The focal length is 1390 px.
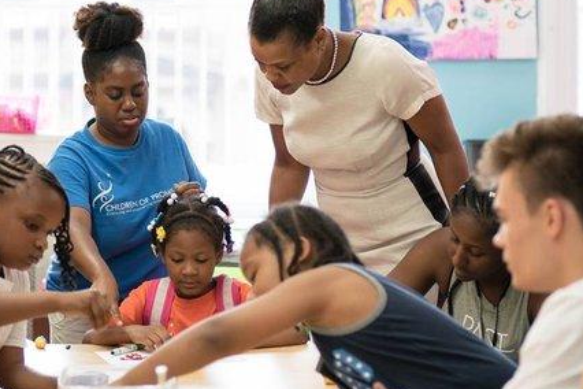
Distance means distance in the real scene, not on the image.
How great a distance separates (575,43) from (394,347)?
3911 millimetres

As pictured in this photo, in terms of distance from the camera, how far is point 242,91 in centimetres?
591

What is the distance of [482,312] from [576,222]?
4.59 ft

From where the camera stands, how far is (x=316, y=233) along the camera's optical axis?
7.97 feet

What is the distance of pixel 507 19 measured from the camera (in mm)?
5908

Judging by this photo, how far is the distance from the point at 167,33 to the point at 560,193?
4.17m

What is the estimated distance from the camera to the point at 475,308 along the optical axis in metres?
3.24

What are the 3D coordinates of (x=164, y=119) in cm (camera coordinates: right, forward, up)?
(-54, 588, 32)

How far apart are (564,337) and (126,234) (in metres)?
2.03

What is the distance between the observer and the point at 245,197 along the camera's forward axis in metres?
5.87

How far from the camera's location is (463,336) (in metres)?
2.32

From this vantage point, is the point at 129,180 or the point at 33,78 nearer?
the point at 129,180

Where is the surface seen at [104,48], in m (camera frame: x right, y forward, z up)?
(-0.50, 3.74, 0.39)

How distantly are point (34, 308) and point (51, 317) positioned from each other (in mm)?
1385

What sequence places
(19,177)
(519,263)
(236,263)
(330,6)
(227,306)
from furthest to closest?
1. (330,6)
2. (236,263)
3. (227,306)
4. (19,177)
5. (519,263)

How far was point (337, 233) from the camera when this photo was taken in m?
2.44

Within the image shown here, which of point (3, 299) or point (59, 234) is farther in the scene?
point (59, 234)

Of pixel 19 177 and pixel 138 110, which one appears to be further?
pixel 138 110

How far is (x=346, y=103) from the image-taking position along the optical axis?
338cm

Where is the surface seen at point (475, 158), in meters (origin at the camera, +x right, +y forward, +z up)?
(0.73, 5.57, 0.14)

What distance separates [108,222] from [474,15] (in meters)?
2.70

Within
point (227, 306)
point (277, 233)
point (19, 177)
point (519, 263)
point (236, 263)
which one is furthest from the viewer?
point (236, 263)

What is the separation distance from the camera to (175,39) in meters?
5.88
